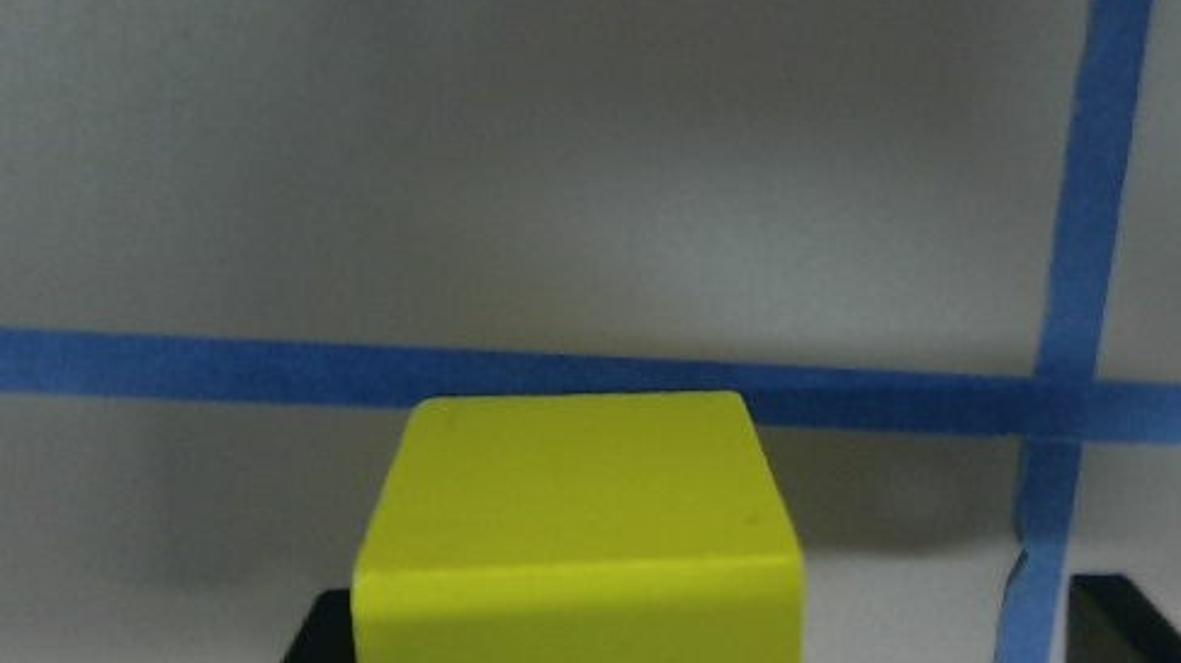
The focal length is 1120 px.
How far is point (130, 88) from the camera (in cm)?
16.2
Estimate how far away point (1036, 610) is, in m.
0.19
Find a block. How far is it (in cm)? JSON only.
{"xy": [581, 581], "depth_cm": 12.3}
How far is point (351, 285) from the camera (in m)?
0.17
